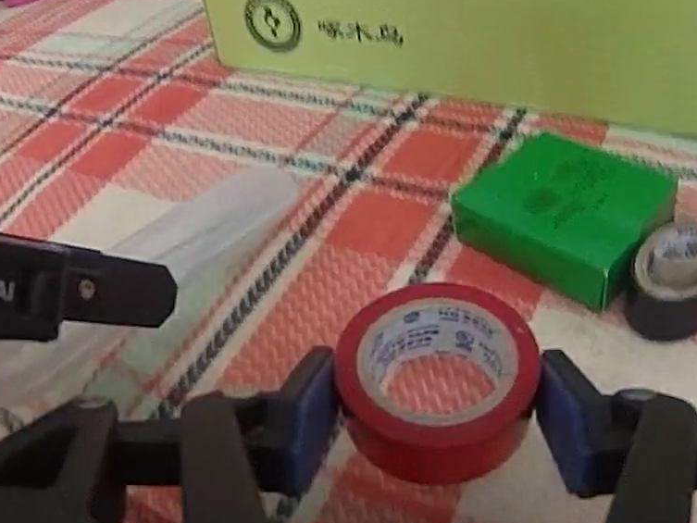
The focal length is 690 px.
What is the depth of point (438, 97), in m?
0.338
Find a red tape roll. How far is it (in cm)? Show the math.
Position in the image: (419, 321)
Endpoints: (336, 384), (537, 384)
Size in the image = 537 - 336 = 201 px
Actual size ~ 3.8 cm
Distance from the camera = focal length * actual size / size in the image = 690 * 3.8 / 201 = 13.0 cm
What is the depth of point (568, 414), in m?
0.108
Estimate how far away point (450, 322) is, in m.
0.145
